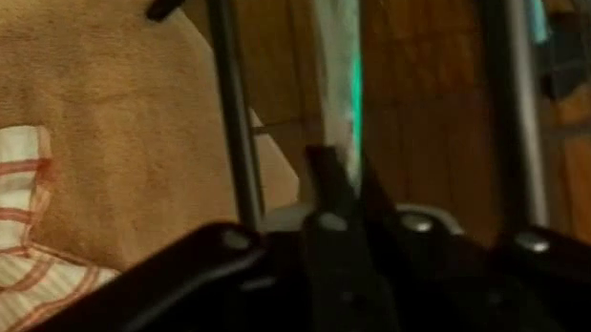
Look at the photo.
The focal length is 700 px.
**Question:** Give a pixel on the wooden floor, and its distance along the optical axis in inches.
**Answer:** (x=418, y=21), 23.2 inches

